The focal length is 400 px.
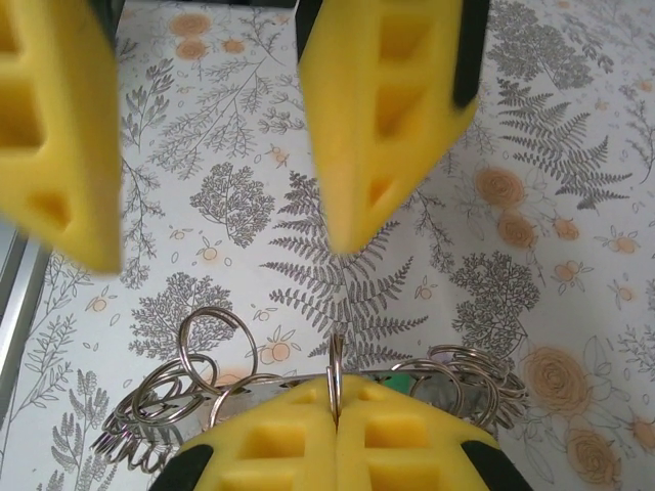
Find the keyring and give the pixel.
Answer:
(210, 332)

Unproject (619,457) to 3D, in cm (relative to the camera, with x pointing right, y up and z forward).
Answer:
(16.0, -11.8, 21.9)

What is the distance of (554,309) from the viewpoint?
0.860 feet

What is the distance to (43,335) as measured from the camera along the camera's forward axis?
0.230 metres

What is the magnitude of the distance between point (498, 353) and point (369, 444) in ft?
0.661

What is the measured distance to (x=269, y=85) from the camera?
0.354 m

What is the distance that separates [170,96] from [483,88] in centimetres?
28.4

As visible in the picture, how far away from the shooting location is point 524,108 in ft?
1.193

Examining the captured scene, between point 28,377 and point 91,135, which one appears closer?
point 91,135

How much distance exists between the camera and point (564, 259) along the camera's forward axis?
283 millimetres

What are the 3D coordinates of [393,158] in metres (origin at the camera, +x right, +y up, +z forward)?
(0.012, 0.016, 0.076)

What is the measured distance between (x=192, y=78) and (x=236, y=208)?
0.149m

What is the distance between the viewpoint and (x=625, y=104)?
14.88 inches

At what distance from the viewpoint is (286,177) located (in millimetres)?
302

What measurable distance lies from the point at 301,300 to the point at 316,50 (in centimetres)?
17.8

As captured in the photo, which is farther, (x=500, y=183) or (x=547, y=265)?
(x=500, y=183)

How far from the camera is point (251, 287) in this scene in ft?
0.835
